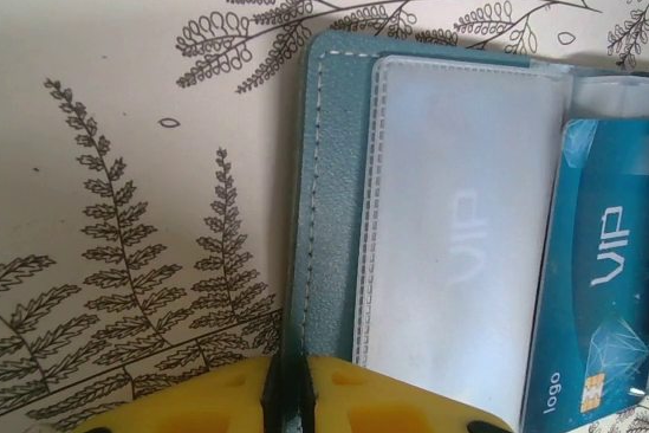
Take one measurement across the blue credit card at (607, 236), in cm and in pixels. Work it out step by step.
True span ≈ 8.3 cm
Edge pixels: (581, 425), (624, 119)
Apparent span = √((624 - 581)² + (425 - 119)²) = 309 px
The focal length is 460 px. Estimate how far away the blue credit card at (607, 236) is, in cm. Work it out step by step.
Depth = focal length · true span / apparent span = 460 · 8.3 / 309 = 12.4 cm
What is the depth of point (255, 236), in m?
0.09
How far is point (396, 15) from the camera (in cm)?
9.2
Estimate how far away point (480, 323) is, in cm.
10.4
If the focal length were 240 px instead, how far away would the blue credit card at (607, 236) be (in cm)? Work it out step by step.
Depth = focal length · true span / apparent span = 240 · 8.3 / 309 = 6.4 cm
